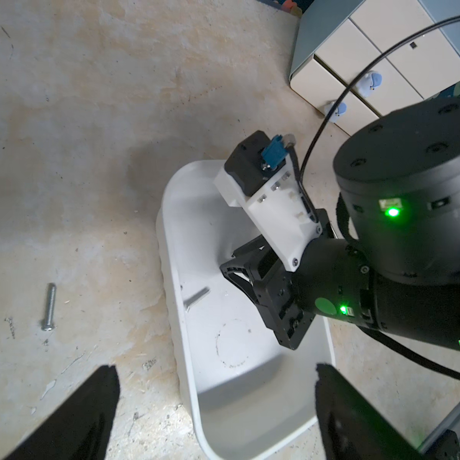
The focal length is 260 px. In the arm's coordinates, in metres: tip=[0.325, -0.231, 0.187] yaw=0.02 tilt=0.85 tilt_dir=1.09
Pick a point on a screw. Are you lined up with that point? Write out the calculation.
Screw: pixel (47, 324)
Spot straight below the gripper: (137, 331)
Error right in the picture ≈ -0.071 m
Error up in the picture ≈ 0.008 m
Picture right, in the arm's axes = (cos(yaw), sin(yaw)) = (cos(0.02), sin(0.02)) = (1.000, 0.020)
Picture up, in the arm's axes = (-sin(yaw), cos(yaw)) = (-0.020, 1.000)
Move = error right × picture right + error up × picture up = -0.071 × (1.000, 0.020) + 0.008 × (-0.020, 1.000) = (-0.071, 0.007) m
New position = tip + move = (0.325, -0.231) + (-0.071, 0.007) = (0.254, -0.224) m
Length of the move = √((-0.071)² + 0.007²) = 0.071 m
Lined up (within 0.02 m)? 0.071 ≥ 0.02, so no
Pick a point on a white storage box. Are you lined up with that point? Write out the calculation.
White storage box: pixel (247, 382)
Spot straight below the gripper: (137, 331)
Error right in the picture ≈ 0.119 m
Error up in the picture ≈ -0.055 m
Picture right, in the arm's axes = (cos(yaw), sin(yaw)) = (cos(0.02), sin(0.02)) = (1.000, 0.020)
Picture up, in the arm's axes = (-sin(yaw), cos(yaw)) = (-0.020, 1.000)
Move = error right × picture right + error up × picture up = 0.119 × (1.000, 0.020) + (-0.055) × (-0.020, 1.000) = (0.120, -0.053) m
New position = tip + move = (0.325, -0.231) + (0.120, -0.053) = (0.445, -0.284) m
Length of the move = √(0.120² + (-0.053)²) = 0.131 m
Lined up (within 0.02 m)? 0.131 ≥ 0.02, so no
